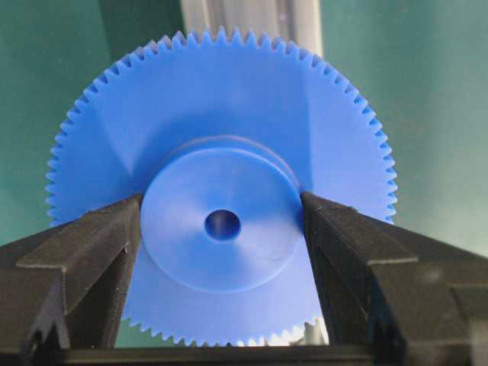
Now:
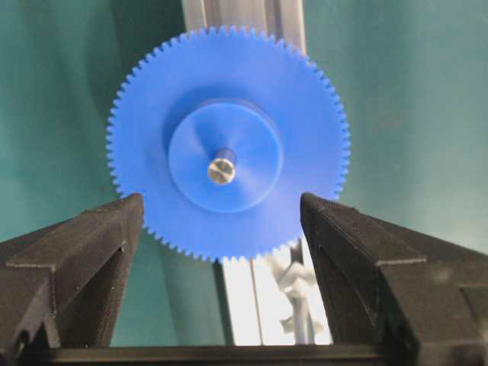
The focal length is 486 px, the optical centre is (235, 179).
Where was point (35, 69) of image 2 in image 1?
[13, 69]
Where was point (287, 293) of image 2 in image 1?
hidden
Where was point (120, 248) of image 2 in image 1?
on the gripper
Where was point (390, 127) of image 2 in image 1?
[415, 137]
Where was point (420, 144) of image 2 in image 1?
[447, 155]
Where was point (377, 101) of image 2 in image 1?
[401, 108]
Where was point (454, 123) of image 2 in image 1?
[485, 133]
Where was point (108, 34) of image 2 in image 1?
[96, 31]
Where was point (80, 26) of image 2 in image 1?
[63, 21]
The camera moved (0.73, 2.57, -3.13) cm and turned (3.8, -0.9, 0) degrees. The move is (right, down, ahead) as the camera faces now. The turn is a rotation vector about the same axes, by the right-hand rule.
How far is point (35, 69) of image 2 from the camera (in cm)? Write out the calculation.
Same point in image 1: (13, 69)
Lens distortion: small
With the camera's turn undone = (13, 69) rotated by (-3.8, 0.9, 0) degrees = (25, 103)
Shift in y = 103 - 69 = 34 px
Pixels from centre = 103 - 179 = -76 px
Depth = (focal length × move down - pixels from centre × move ahead) / shift = (486 × 2.57 - (-76) × (-3.13)) / 34 = (1249.02 - 237.88) / 34 = 1011.14 / 34 = 29.7 cm
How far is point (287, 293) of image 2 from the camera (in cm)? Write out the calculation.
Same point in image 1: hidden, so can't triangulate
Depth ≈ 29.7 cm
